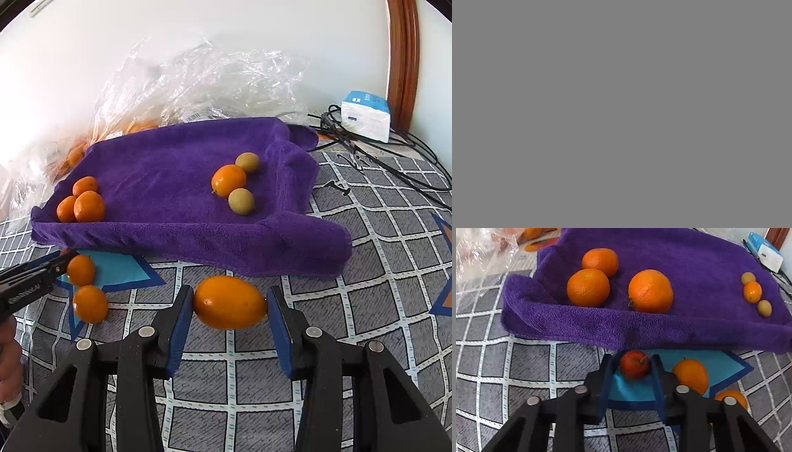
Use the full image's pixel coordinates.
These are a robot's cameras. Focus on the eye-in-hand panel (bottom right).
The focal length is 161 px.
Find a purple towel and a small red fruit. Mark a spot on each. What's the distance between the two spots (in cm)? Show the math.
Purple towel: pixel (660, 325), depth ≈ 11.3 cm
Small red fruit: pixel (634, 363), depth ≈ 10.9 cm
Difference across the image ≈ 3.2 cm
Depth difference = 11.3 - 10.9 = 0.4 cm
Total distance = √(difference across the image² + depth difference²) = √(3.2² + 0.4²) = 3.2 cm
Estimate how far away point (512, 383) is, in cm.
9.6
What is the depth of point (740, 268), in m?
0.246
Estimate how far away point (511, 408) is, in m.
0.083
